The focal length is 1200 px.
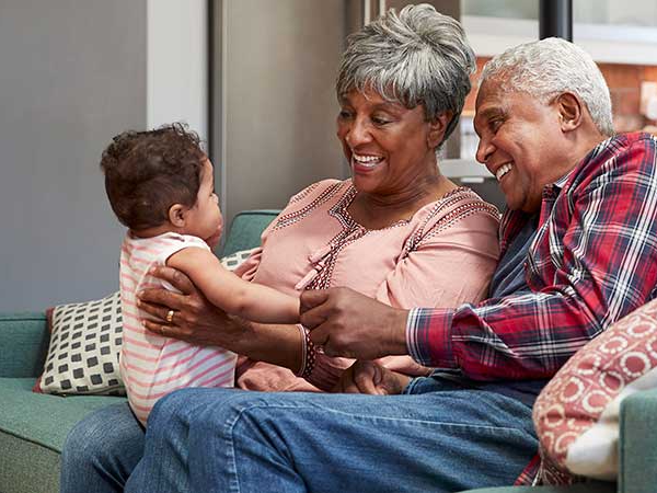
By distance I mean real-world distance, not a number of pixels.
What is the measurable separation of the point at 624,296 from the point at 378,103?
0.65 meters

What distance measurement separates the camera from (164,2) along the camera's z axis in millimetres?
4729

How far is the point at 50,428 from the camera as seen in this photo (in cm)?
226

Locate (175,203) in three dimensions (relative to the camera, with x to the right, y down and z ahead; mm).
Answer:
(-243, -69, 1931)

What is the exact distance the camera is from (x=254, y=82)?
4.77m

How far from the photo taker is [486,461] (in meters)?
1.60

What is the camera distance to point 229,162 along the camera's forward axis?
15.6 feet

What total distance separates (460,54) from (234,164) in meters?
2.77

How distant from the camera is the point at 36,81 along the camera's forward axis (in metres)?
4.58

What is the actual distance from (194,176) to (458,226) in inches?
17.1

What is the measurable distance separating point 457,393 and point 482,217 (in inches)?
17.4

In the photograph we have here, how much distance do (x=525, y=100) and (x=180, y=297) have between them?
0.61 meters

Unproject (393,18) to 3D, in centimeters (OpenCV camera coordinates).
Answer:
(11, -40, 209)

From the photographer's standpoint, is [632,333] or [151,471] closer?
[632,333]

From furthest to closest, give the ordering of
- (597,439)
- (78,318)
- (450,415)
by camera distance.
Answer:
1. (78,318)
2. (450,415)
3. (597,439)

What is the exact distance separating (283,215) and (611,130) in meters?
0.69

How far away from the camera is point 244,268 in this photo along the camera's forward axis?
2258mm

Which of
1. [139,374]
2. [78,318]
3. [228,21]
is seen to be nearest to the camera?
[139,374]

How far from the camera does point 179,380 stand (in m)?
1.89

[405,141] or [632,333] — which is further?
[405,141]

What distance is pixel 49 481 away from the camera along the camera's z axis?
86.1 inches

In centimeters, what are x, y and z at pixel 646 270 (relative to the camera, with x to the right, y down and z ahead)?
(40, 3, 152)

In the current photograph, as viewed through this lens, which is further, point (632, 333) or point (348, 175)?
point (348, 175)
